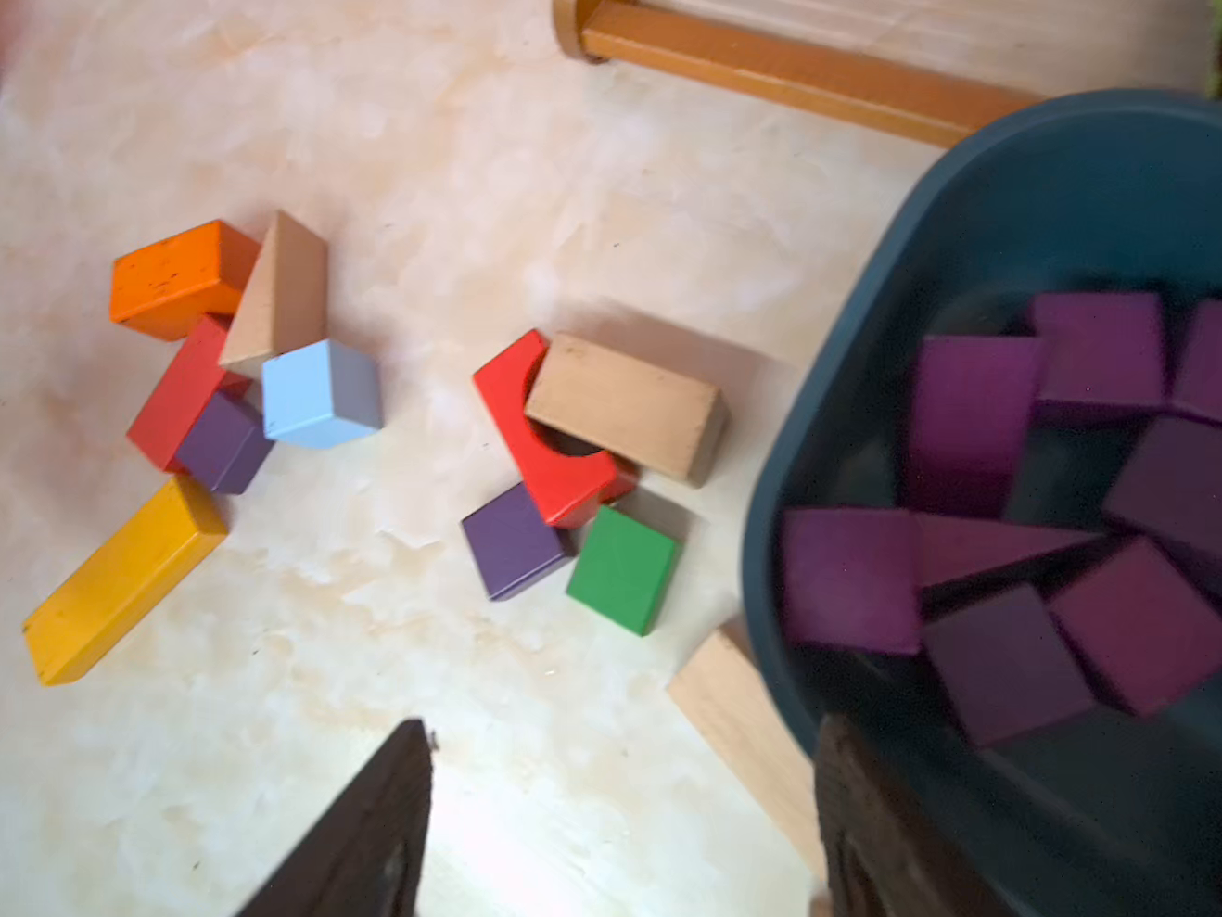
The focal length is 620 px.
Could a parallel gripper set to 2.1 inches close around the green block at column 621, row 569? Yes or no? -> Yes.
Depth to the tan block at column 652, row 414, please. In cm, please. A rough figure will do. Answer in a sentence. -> The distance from the camera to the tan block at column 652, row 414 is 20 centimeters.
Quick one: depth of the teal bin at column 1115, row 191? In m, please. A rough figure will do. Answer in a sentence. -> The teal bin at column 1115, row 191 appears at a camera distance of 0.16 meters.
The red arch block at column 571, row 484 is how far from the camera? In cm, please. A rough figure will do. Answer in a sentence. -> Looking through the camera, the red arch block at column 571, row 484 is about 20 centimeters away.
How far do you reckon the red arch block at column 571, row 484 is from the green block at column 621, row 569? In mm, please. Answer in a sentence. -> From the red arch block at column 571, row 484 to the green block at column 621, row 569 it is 31 millimeters.
